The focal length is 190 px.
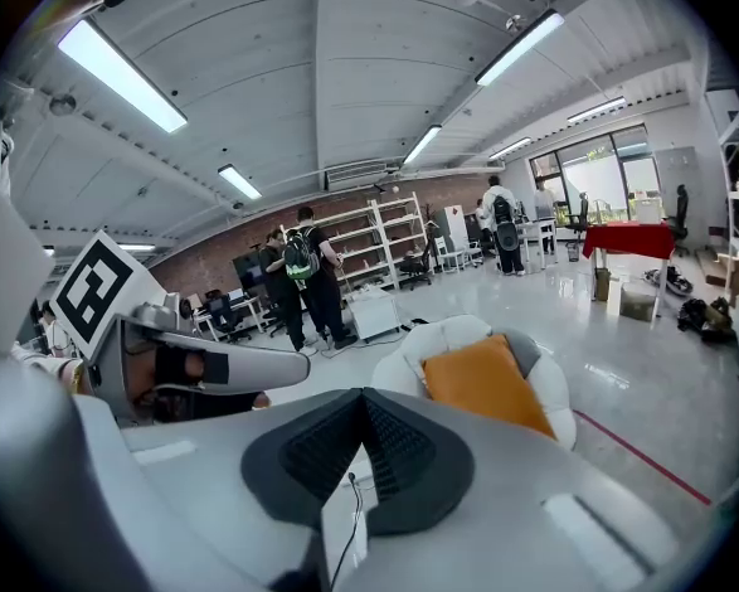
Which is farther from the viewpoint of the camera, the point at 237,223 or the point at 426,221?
the point at 426,221

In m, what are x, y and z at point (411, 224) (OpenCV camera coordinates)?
(1.076, -1.844, 4.702)

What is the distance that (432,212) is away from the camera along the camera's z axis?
15.705ft

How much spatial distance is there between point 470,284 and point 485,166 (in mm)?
4474

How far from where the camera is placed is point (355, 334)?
94.10 inches

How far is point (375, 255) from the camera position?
452.4 centimetres

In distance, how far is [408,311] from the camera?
275.0 cm

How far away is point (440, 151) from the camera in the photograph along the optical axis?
380.3cm

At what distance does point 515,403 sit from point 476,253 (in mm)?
4937

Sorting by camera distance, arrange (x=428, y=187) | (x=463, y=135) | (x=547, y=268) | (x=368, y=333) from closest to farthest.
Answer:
1. (x=368, y=333)
2. (x=547, y=268)
3. (x=463, y=135)
4. (x=428, y=187)

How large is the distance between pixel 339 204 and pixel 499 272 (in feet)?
12.587

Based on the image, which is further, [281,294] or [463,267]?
[463,267]

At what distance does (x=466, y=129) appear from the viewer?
9.214ft

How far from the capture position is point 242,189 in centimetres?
245.2

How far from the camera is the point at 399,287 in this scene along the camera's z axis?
13.812 ft

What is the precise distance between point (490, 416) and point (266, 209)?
5.113m

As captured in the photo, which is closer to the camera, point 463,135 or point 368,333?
point 368,333

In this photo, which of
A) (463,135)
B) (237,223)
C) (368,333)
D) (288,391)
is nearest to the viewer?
(288,391)

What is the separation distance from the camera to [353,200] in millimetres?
4364

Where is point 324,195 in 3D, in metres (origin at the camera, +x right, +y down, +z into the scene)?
(-1.087, -2.395, 4.189)

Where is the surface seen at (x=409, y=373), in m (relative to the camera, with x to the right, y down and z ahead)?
(0.188, 0.364, 0.850)

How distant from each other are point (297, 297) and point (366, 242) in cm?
270.5

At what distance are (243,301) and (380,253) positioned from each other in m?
3.337
